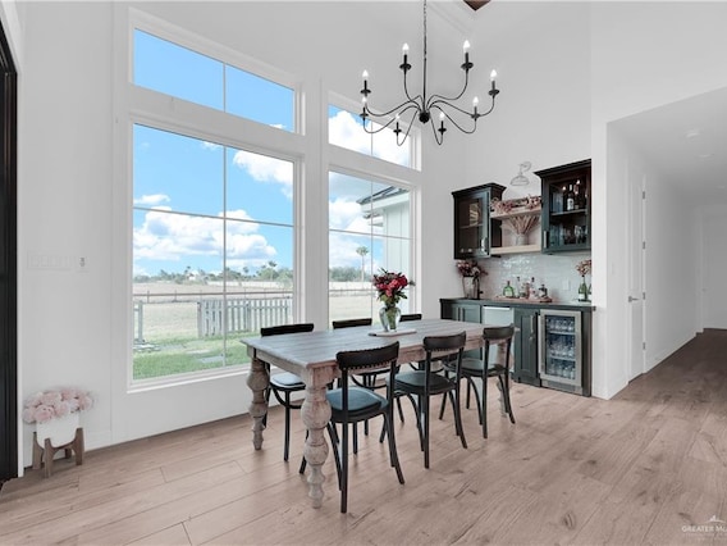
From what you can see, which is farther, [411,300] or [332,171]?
[411,300]

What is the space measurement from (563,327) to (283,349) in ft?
10.3

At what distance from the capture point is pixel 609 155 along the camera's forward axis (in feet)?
12.7

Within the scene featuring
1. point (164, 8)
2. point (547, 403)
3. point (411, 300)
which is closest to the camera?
point (164, 8)

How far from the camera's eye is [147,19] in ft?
9.18

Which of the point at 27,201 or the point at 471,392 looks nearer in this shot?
the point at 27,201

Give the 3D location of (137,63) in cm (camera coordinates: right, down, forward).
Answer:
(-178, -164, 279)

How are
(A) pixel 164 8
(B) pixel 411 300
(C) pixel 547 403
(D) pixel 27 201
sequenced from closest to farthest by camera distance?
(D) pixel 27 201
(A) pixel 164 8
(C) pixel 547 403
(B) pixel 411 300

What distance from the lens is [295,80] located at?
362 cm

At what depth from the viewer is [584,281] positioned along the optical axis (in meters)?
4.33

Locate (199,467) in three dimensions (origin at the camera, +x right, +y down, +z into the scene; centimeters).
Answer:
(-106, 124, 230)

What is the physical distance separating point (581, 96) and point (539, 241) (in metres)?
1.69

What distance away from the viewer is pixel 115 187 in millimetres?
2593

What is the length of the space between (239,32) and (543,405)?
4.41 meters

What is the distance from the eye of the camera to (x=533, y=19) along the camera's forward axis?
176 inches

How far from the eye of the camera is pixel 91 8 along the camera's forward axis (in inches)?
98.4

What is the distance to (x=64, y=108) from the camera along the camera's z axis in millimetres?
2394

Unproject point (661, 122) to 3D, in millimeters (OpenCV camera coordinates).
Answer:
(2890, -1466, 3729)

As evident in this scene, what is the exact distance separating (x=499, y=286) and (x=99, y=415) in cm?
466

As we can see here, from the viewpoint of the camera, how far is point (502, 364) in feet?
10.6

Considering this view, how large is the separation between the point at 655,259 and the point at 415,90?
402cm

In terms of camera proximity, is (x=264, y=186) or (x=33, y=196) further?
(x=264, y=186)

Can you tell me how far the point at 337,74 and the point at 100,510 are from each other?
4.10 meters
